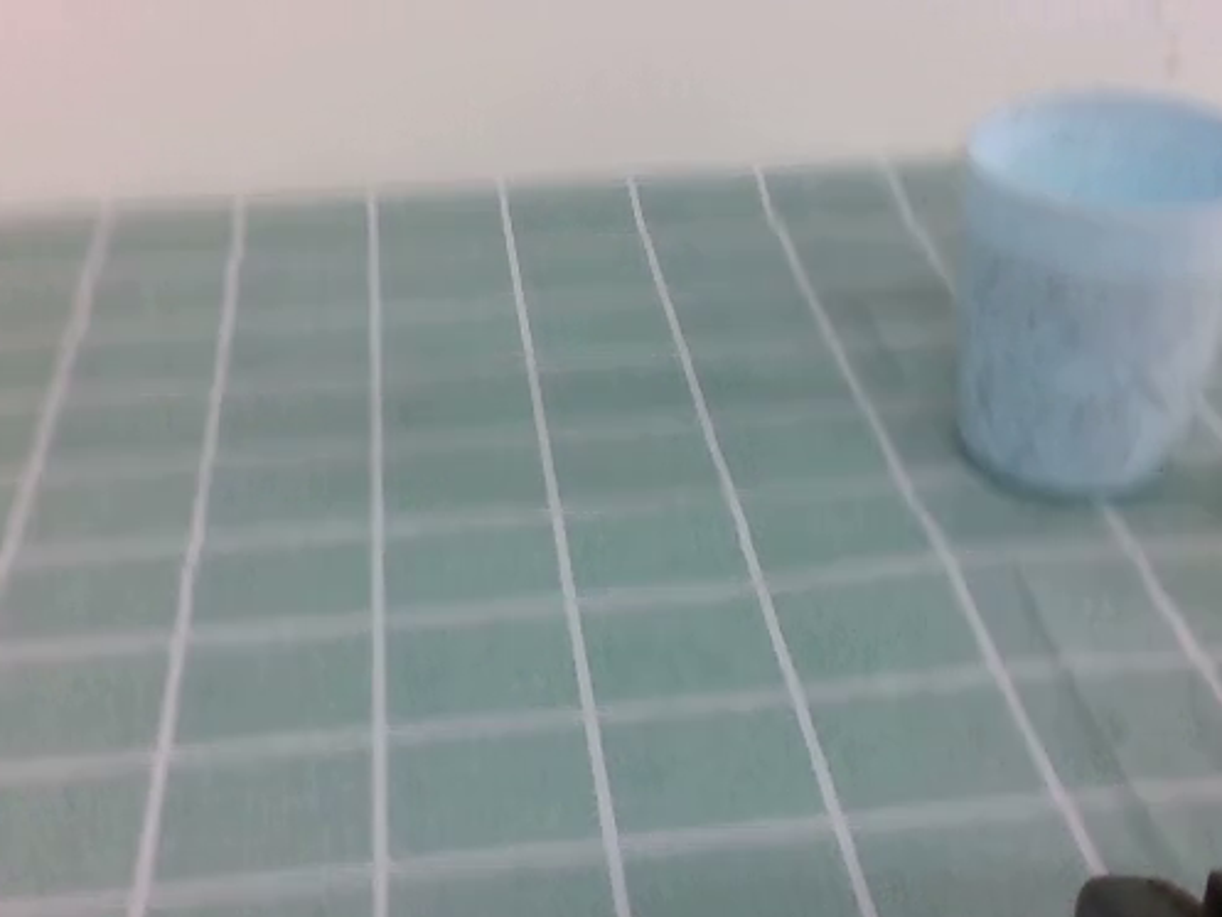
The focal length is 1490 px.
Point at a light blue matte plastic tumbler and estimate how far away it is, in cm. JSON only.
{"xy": [1117, 281], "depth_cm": 36.0}
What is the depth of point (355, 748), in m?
0.338
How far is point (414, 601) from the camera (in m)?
0.380
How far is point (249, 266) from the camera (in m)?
0.529
